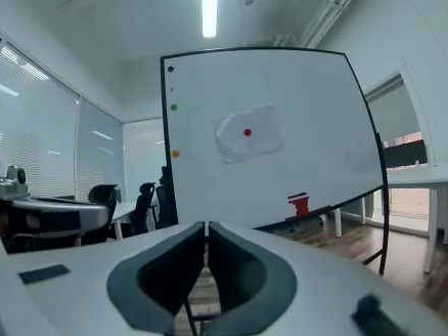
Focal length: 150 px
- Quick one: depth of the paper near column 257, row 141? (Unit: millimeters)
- 649 mm.
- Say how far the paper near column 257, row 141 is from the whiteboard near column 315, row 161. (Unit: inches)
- 11.8 in.
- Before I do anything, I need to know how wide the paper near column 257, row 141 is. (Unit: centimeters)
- 19.9 cm.
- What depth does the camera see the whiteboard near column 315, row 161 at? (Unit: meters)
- 0.628 m.
